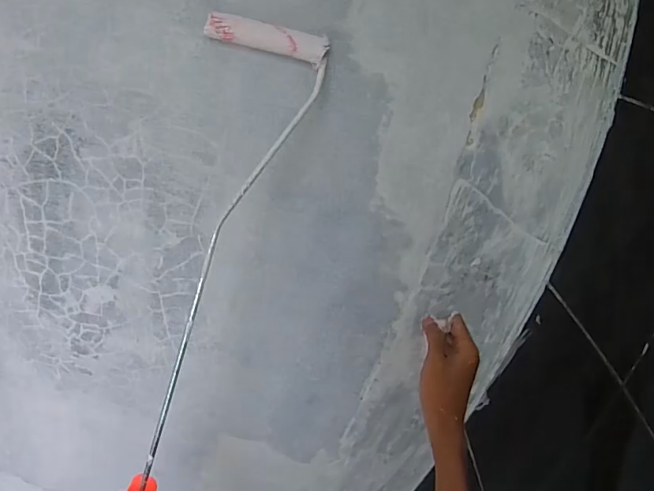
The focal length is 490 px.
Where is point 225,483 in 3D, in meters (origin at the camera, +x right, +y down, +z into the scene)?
(-0.150, 0.391, 0.717)

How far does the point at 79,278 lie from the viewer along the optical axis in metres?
0.54

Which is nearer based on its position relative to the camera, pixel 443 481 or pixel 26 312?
pixel 443 481

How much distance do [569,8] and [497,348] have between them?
0.44 metres

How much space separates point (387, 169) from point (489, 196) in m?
0.13

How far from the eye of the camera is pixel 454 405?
46.8 cm

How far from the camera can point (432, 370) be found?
47.1 centimetres

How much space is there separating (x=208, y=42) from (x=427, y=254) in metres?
0.33

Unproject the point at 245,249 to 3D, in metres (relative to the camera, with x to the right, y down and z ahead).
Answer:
(-0.091, 0.004, 0.539)

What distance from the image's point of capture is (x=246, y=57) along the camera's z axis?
0.45 meters

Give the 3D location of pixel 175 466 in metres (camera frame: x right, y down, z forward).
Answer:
(-0.228, 0.356, 0.694)

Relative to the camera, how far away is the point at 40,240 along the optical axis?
50.7cm

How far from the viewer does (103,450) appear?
0.67 m

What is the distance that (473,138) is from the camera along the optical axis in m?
0.51

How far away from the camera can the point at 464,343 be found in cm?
48.4

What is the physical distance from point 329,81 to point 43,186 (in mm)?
337

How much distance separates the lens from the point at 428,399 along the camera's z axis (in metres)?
0.47

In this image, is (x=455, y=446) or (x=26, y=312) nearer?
(x=455, y=446)

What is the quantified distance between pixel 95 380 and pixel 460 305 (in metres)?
0.50

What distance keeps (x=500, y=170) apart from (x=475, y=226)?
0.07 meters
